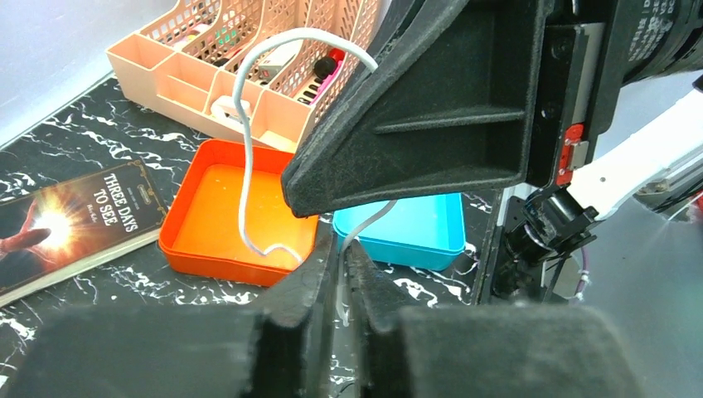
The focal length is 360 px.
> How far does the hand need to go straight ahead to be even with the shallow orange plastic tray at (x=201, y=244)? Report lengths in cm.
18.1 centimetres.
> In which direction and by how much should the end effector translate sideways to align with the shallow orange plastic tray? Report lengths in cm.
Left by 19.1 centimetres.
